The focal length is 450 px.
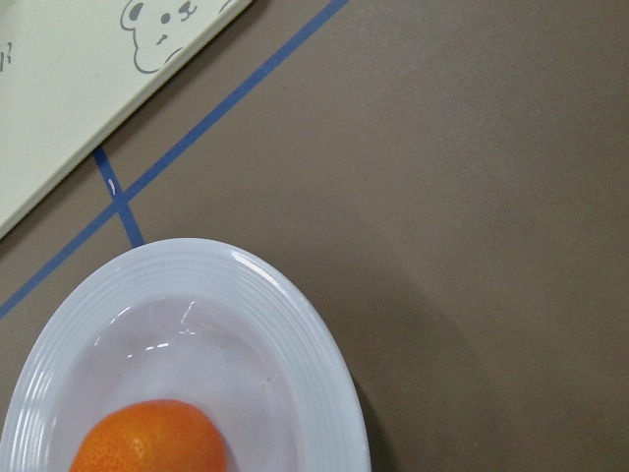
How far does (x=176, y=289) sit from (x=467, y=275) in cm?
15.0

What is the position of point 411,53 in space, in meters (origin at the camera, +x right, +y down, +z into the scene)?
(0.055, -0.104, 0.260)

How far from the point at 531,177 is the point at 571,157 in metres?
0.019

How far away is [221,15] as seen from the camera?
31.8 centimetres

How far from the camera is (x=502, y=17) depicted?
24.3 centimetres

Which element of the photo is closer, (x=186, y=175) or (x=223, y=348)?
(x=223, y=348)

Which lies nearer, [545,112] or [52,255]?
[545,112]

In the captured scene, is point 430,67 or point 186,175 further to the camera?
point 186,175

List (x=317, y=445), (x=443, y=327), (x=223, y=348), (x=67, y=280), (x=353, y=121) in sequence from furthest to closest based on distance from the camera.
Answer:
(x=67, y=280) > (x=353, y=121) > (x=223, y=348) > (x=443, y=327) > (x=317, y=445)

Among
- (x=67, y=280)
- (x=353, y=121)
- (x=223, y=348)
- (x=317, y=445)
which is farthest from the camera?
(x=67, y=280)

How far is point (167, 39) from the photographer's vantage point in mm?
347

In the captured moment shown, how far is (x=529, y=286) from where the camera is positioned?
20.4 cm

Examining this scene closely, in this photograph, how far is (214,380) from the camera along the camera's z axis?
24.0cm

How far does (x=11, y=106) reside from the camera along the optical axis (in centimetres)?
41.2

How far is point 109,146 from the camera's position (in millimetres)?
344

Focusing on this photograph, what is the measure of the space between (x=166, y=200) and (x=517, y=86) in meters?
0.223

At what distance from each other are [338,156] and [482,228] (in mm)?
90

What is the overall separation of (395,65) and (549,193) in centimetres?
11.3

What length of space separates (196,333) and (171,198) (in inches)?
3.98

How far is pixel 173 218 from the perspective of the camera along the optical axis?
29.9cm

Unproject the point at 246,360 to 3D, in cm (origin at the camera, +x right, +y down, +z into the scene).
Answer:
(-3.6, 6.5, 23.4)

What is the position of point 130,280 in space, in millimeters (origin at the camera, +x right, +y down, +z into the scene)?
(-105, 26, 256)

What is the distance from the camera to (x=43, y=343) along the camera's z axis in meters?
0.267
